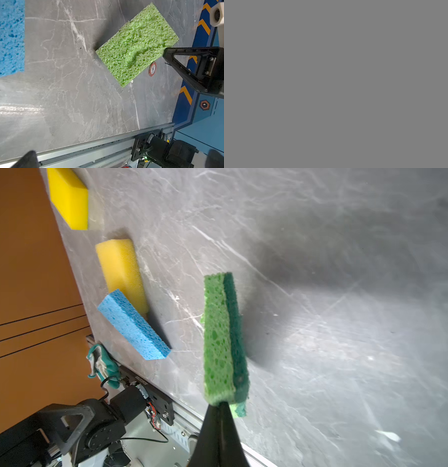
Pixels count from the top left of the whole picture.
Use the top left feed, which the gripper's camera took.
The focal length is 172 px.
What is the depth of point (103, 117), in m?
0.34
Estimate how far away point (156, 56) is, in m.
0.28
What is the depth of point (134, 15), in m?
0.36
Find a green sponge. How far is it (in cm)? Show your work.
Location: (137, 44)
Opposite edges: (108, 69), (166, 21)
Apparent size = √((166 - 108)² + (69 - 21)²) = 75 px
True size ≈ 11.8 cm
Depth = focal length · true size / apparent size = 172 · 11.8 / 75 = 27.1 cm
